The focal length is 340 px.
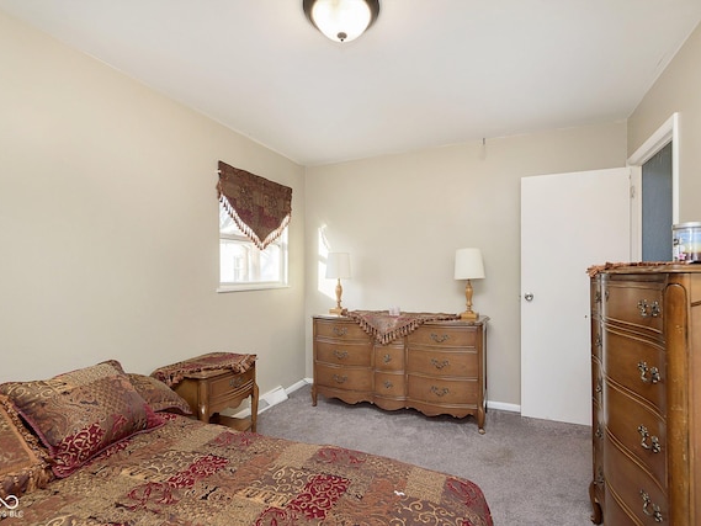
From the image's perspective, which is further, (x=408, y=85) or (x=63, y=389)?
(x=408, y=85)

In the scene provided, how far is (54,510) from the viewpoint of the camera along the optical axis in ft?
3.60

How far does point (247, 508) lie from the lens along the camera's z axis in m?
1.07

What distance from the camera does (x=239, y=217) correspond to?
3142 mm

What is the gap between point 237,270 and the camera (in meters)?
3.31

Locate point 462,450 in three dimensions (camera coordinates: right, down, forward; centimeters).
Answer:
(83, 139, 249)

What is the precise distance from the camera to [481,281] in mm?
3344

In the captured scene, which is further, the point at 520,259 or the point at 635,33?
the point at 520,259

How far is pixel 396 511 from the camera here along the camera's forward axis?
3.32 ft

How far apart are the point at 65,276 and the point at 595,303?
2843mm

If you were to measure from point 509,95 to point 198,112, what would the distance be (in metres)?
2.41

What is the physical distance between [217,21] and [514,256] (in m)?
2.92

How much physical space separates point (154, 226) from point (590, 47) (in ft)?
9.81

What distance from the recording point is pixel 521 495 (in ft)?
6.41

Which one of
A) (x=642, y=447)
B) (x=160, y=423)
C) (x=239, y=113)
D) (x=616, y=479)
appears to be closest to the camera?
(x=642, y=447)

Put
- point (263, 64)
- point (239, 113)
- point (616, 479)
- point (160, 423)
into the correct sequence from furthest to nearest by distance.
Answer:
1. point (239, 113)
2. point (263, 64)
3. point (160, 423)
4. point (616, 479)

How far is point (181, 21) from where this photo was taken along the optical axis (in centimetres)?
180

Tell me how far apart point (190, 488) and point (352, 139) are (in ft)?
9.80

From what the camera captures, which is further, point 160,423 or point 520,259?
point 520,259

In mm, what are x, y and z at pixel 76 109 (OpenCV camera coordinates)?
(-1566, -886, 2048)

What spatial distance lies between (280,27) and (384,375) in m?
2.72

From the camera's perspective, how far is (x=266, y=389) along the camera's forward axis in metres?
3.48

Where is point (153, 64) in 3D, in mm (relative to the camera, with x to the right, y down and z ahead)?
(-1218, -1233, 2189)
